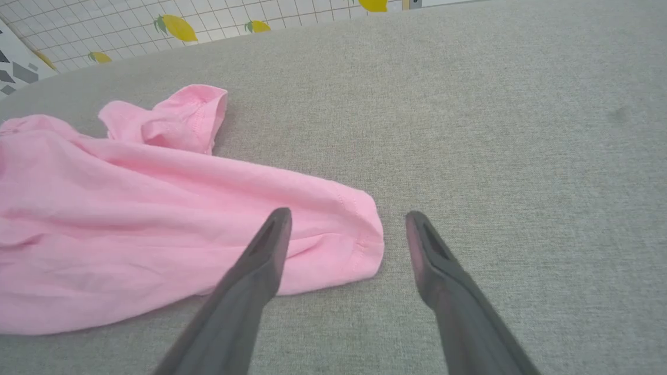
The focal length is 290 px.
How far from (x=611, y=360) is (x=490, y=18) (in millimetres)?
311

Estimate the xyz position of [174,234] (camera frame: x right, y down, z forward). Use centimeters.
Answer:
(-9.6, 2.8, 17.4)

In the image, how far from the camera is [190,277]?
0.167 meters

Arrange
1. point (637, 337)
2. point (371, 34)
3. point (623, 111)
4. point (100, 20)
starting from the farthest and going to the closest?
point (100, 20) → point (371, 34) → point (623, 111) → point (637, 337)

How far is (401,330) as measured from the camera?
5.96 inches

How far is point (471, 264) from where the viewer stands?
0.161 meters

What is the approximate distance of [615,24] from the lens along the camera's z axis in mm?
263

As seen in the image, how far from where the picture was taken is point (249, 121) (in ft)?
0.854

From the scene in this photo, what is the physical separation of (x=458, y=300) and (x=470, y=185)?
0.132 metres

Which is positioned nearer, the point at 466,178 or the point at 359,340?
the point at 359,340

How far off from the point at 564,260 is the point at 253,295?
16.8 centimetres

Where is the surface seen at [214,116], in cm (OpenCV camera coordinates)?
(-9.8, -5.8, 23.9)

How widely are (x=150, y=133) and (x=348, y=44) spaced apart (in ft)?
0.698

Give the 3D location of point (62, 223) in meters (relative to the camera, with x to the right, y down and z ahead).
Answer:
(-0.171, 0.023, 0.177)

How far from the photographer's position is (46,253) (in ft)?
0.569

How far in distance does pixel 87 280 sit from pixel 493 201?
251mm

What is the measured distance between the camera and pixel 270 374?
15.4cm

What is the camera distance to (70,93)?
35.8 cm

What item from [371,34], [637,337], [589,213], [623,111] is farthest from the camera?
[371,34]

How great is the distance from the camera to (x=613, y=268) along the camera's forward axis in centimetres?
14.8

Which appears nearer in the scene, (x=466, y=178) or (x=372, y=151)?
(x=466, y=178)

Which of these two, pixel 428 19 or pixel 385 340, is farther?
pixel 428 19

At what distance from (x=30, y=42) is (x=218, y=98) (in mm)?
1095
